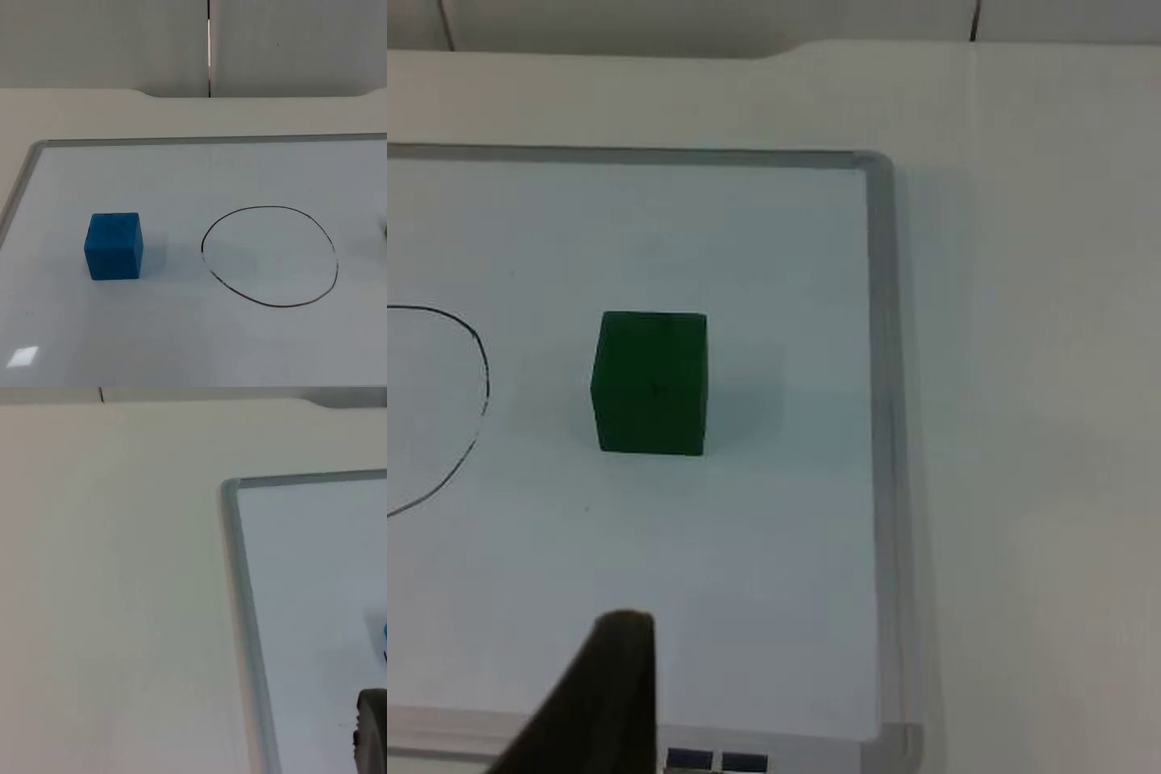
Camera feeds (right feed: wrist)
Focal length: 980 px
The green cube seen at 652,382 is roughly 5.1 cm across.
